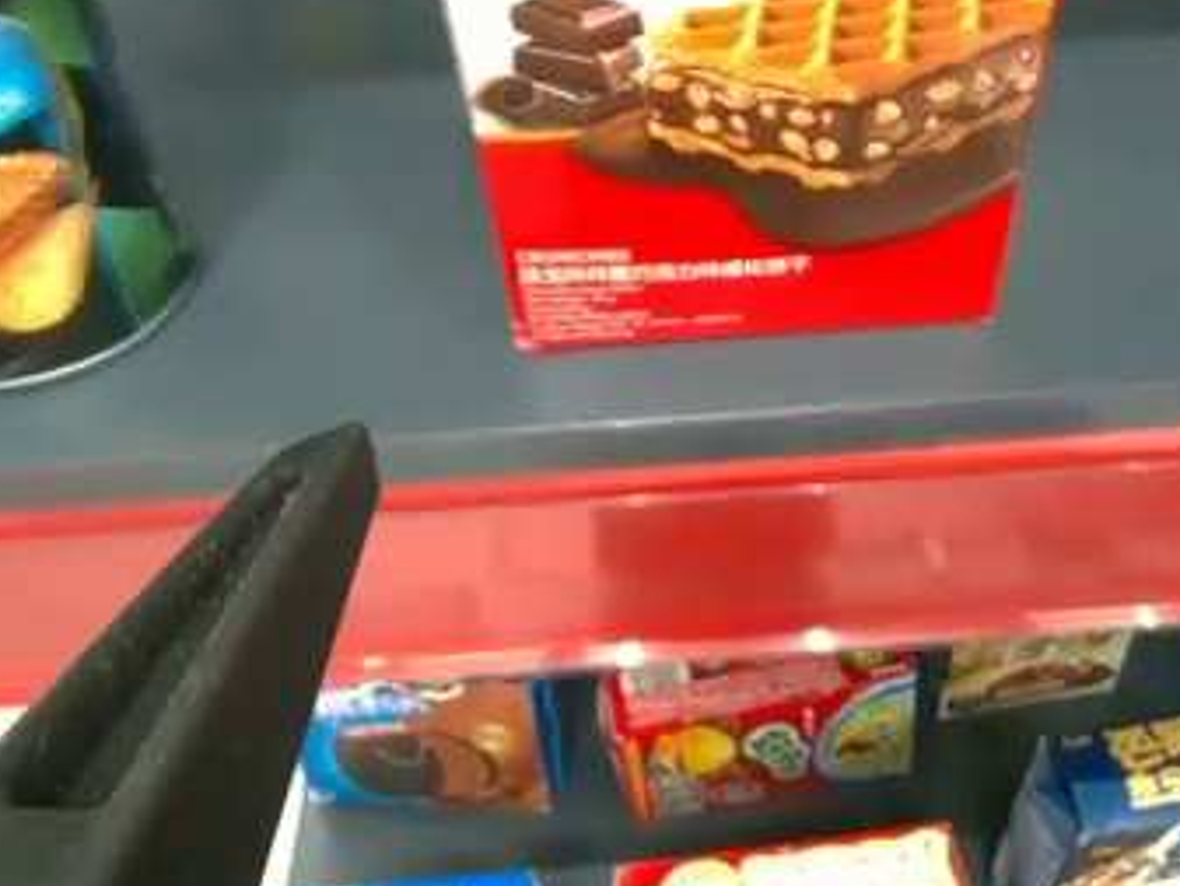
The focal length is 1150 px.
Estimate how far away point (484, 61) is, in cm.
17.8
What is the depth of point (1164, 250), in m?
0.24
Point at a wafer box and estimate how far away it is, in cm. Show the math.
Pixel: (754, 57)
Edges: (474, 122), (1031, 122)
Apparent size = 1031 - 474 = 557 px
Physical size: about 9.2 cm
Distance = focal length * physical size / apparent size = 1150 * 9.2 / 557 = 19.0 cm
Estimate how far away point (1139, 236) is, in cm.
24.1
